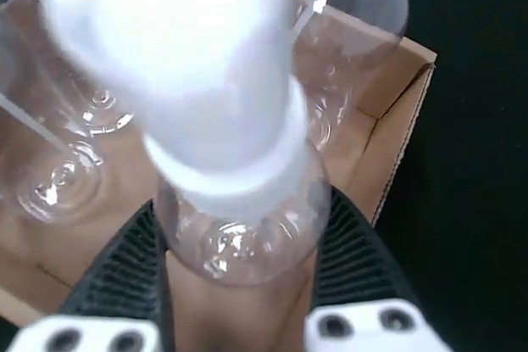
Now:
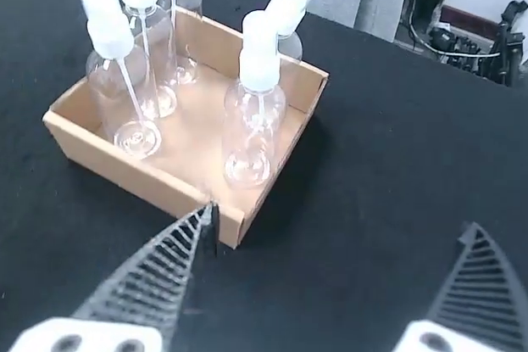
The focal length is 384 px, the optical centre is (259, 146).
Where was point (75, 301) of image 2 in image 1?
out of view
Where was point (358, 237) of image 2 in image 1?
out of view
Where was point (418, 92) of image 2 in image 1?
out of view
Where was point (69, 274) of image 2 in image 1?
out of view
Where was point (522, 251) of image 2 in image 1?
out of view
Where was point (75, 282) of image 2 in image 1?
out of view
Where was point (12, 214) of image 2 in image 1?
out of view
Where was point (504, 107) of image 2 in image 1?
out of view
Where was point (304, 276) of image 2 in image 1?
out of view
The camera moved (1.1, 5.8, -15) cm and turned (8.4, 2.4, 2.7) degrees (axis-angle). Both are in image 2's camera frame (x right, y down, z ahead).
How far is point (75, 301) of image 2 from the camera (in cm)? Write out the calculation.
In image 1: out of view, so can't triangulate
Estimated depth ~ 24.3 cm
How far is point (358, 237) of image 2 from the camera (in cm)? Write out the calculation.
In image 1: out of view, so can't triangulate
Estimated depth ~ 27.6 cm
